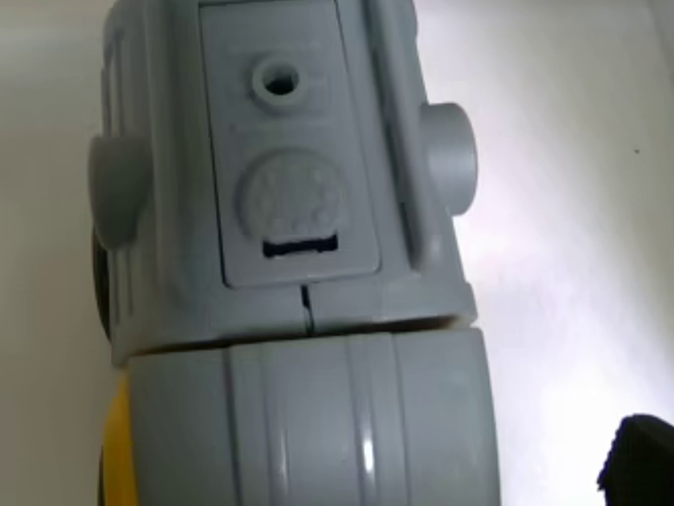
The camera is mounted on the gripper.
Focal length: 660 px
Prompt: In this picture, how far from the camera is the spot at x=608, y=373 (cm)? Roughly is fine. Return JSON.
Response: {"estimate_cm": 14}

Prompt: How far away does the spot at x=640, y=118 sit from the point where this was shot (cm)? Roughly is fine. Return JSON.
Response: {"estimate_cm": 16}

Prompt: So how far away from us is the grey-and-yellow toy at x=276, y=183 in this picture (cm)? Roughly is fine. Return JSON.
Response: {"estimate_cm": 7}

